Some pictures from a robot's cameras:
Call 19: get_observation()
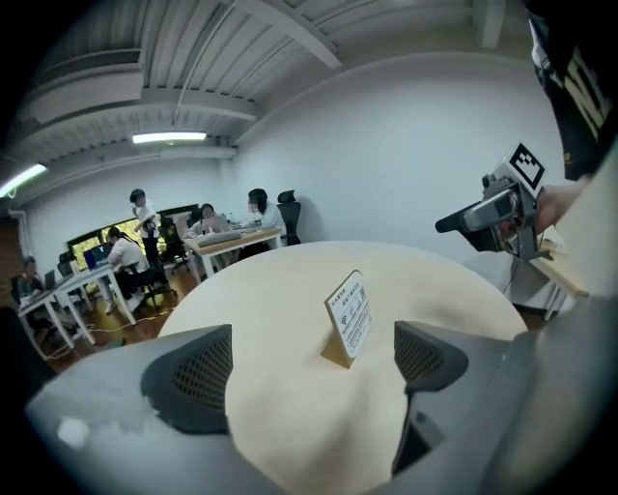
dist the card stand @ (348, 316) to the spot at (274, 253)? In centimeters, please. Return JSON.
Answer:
{"answer_cm": 57.5}
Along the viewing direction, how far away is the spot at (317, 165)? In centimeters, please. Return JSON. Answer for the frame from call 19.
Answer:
{"answer_cm": 173.5}
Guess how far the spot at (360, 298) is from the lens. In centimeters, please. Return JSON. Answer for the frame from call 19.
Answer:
{"answer_cm": 22.7}
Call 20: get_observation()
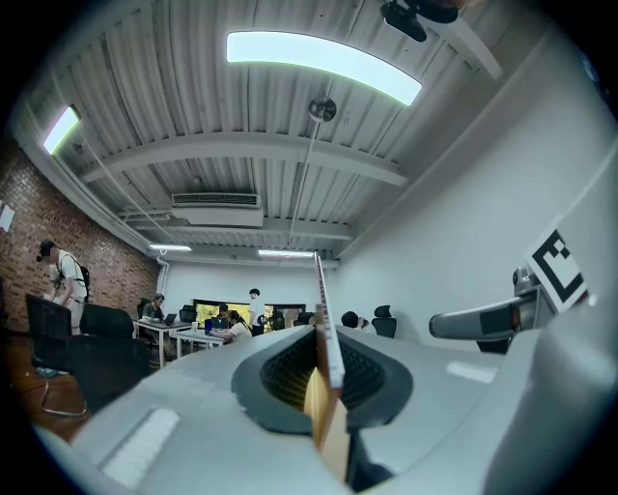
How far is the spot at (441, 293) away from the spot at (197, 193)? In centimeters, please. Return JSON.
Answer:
{"answer_cm": 331.8}
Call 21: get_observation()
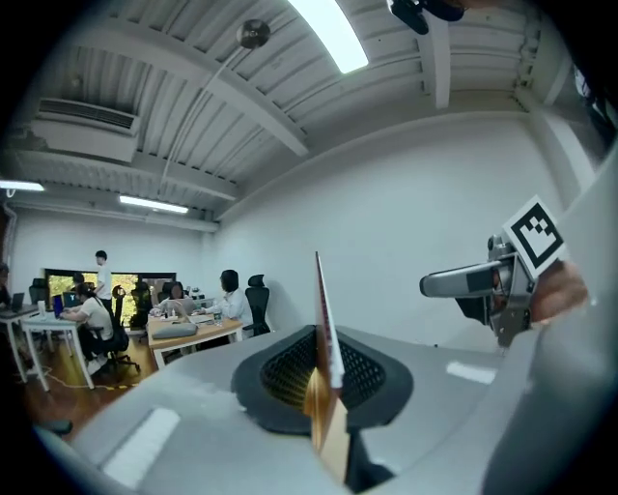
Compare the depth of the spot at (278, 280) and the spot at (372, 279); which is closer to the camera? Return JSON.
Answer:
{"answer": "spot at (372, 279)"}
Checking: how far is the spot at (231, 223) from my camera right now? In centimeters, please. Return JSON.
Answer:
{"answer_cm": 274.6}
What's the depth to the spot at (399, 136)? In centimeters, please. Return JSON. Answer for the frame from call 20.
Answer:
{"answer_cm": 127.7}
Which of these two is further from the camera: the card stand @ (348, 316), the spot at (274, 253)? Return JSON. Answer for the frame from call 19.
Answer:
{"answer": "spot at (274, 253)"}
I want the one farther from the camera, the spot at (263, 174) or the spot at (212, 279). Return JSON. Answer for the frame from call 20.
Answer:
{"answer": "spot at (212, 279)"}
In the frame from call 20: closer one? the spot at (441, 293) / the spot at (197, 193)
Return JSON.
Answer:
{"answer": "spot at (441, 293)"}
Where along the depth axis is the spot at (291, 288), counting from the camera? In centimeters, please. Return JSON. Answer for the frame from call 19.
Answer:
{"answer_cm": 40.8}
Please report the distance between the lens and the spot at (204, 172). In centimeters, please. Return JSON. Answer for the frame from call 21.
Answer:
{"answer_cm": 190.7}
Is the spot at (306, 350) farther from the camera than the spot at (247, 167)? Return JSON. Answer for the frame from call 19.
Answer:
{"answer": false}
